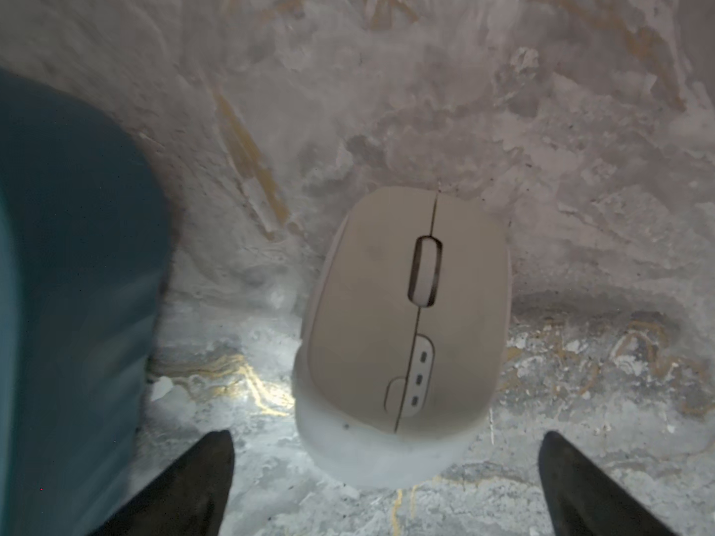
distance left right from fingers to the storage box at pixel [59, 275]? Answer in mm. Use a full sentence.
Relative to the jaws, the side-to-side position of the storage box at pixel [59, 275] is 73 mm left.
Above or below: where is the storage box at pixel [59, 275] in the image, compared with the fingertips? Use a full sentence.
The storage box at pixel [59, 275] appears above the fingertips in the image.
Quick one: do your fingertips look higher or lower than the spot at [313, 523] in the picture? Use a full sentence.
In the picture, the fingertips appear higher than the spot at [313, 523].
